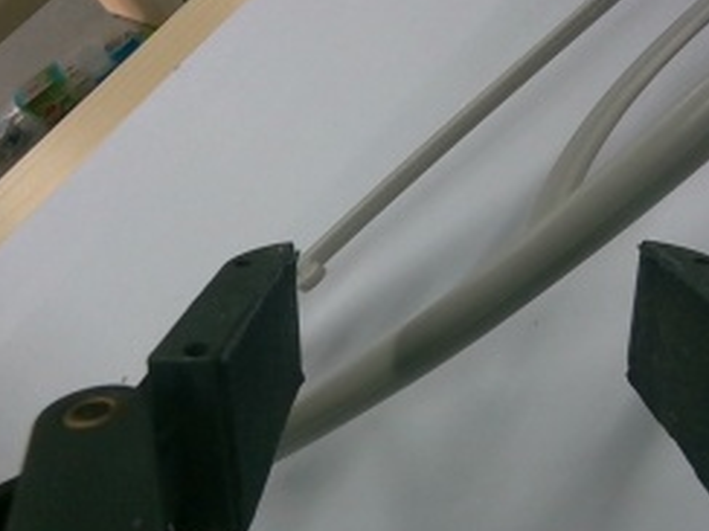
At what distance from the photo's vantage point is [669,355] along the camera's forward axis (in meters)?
0.09

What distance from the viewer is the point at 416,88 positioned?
0.898ft

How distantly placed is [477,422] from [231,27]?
277mm

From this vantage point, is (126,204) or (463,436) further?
(126,204)

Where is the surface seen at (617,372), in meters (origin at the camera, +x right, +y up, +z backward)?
(0.076, -0.031, -0.175)

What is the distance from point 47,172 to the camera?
1.322 ft

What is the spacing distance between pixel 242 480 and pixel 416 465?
118mm

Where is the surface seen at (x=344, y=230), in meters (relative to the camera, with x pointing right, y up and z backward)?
(-0.003, 0.013, -0.241)

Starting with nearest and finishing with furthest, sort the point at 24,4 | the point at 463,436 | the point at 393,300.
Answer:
the point at 463,436, the point at 393,300, the point at 24,4

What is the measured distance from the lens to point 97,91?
0.44 m

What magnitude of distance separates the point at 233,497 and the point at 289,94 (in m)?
0.26

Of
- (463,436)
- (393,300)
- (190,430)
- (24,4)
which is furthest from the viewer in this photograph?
(24,4)

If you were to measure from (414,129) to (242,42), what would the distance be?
0.14 m

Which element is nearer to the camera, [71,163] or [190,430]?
[190,430]

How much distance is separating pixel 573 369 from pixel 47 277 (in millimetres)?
248

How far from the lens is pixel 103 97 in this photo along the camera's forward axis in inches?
16.92

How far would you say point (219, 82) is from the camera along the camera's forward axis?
0.34m

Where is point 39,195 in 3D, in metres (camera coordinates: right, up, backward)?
(-0.186, 0.042, -0.393)

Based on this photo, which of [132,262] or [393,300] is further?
[132,262]

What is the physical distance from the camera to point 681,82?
0.22 m

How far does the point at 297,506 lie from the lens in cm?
19.8

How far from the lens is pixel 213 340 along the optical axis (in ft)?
0.26

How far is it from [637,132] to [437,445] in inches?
5.09
